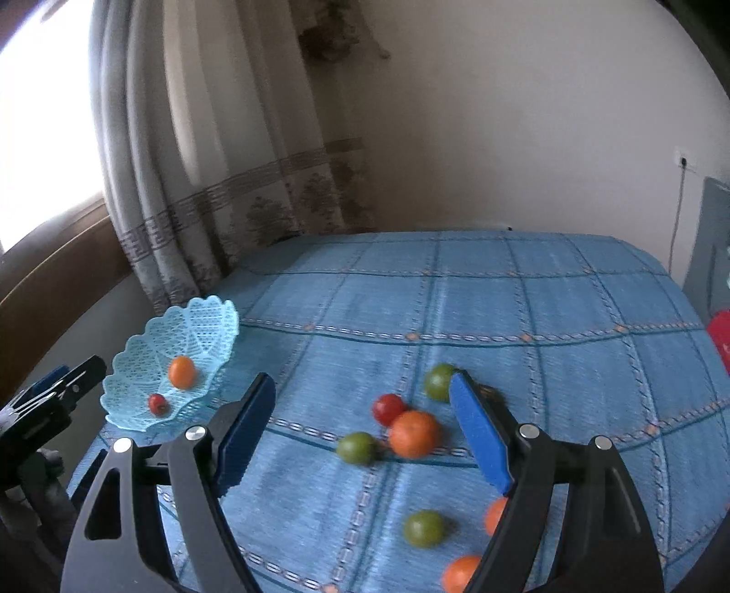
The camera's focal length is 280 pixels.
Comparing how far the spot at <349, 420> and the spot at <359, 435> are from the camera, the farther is the spot at <349, 420>.
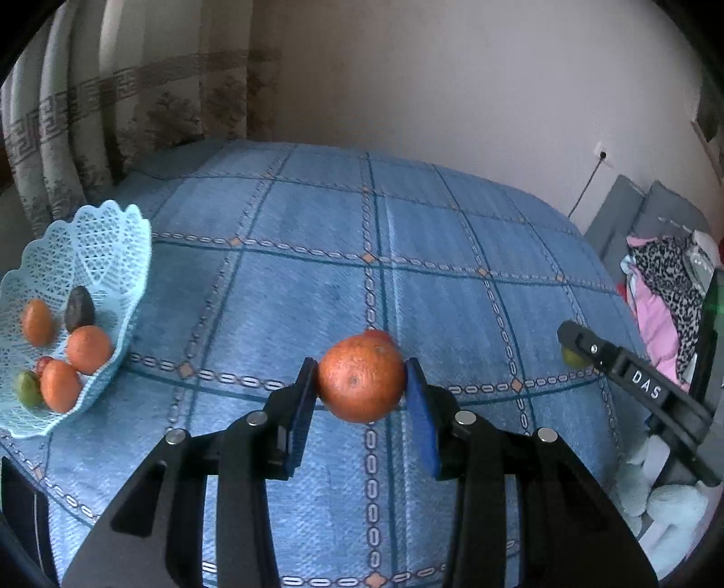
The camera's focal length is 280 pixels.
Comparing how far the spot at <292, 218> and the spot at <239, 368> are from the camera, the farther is the spot at <292, 218>.
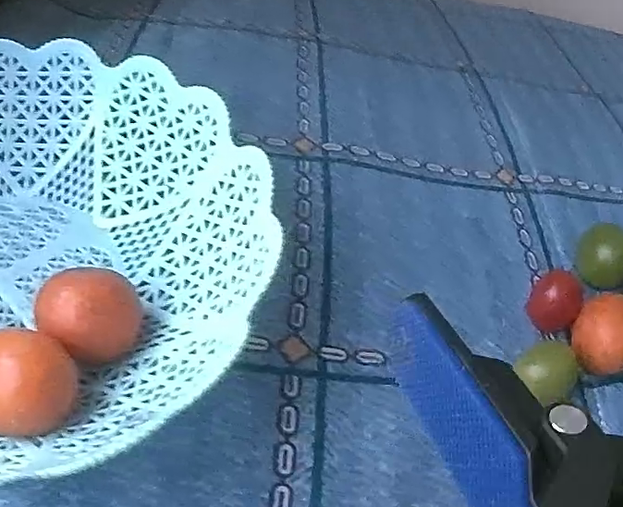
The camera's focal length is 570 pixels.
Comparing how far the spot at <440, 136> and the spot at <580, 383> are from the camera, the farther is the spot at <440, 136>.
